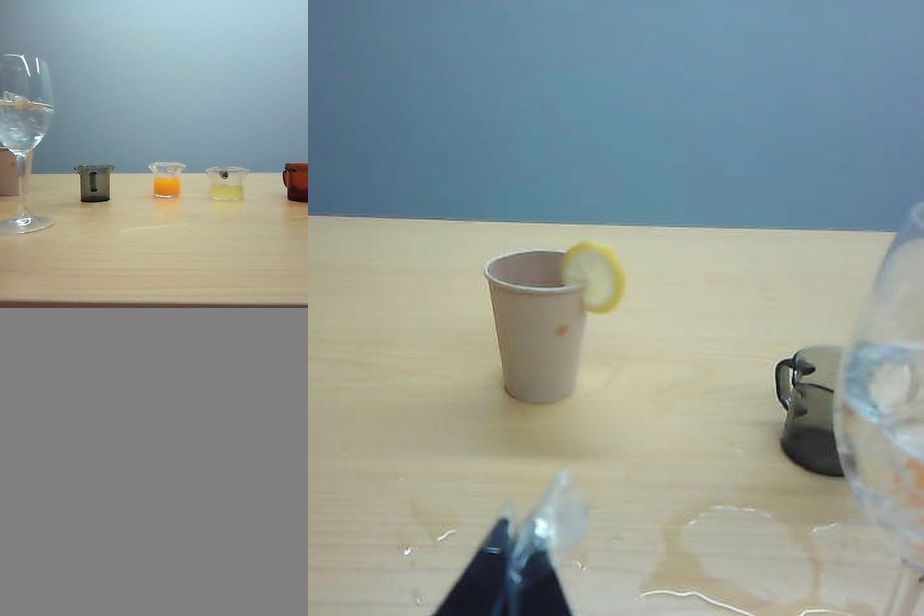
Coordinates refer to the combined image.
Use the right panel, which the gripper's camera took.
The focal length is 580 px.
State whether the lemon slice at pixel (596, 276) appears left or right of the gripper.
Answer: Right.
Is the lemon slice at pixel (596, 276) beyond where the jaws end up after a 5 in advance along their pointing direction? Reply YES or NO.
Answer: YES
